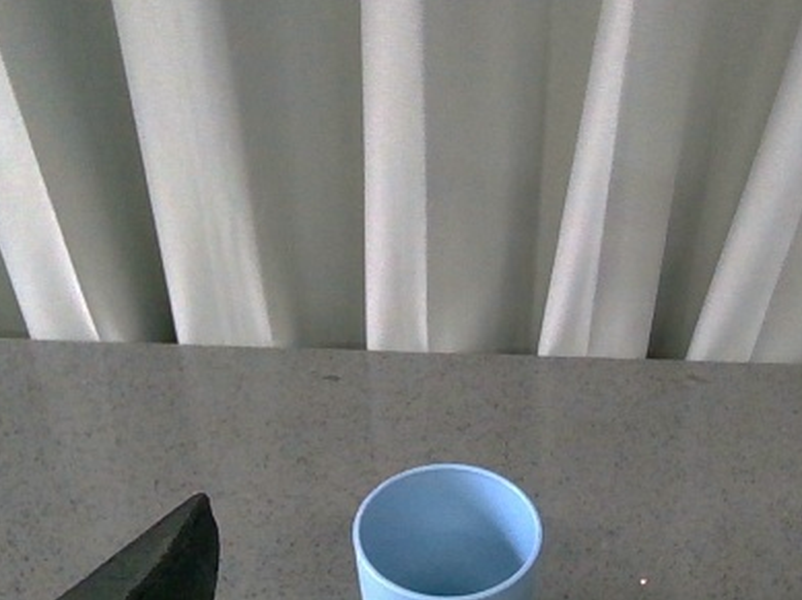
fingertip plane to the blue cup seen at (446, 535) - 22 centimeters
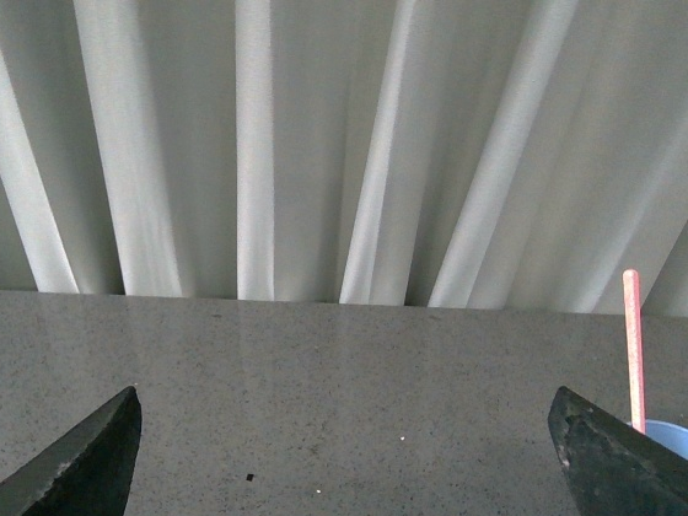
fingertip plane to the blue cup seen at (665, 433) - 16 centimeters
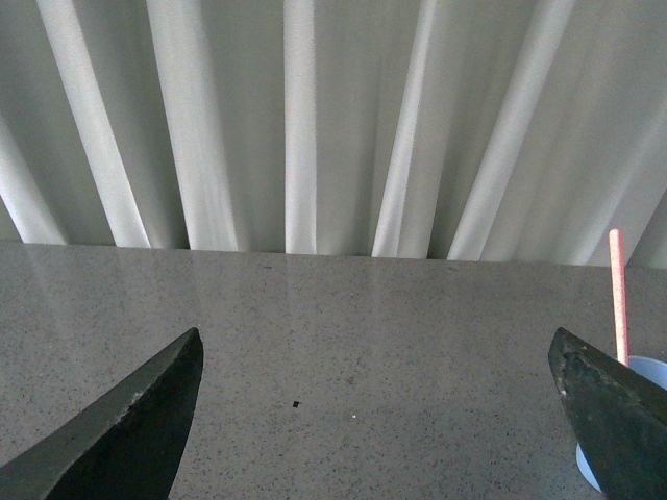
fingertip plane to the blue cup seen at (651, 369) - 16 centimeters
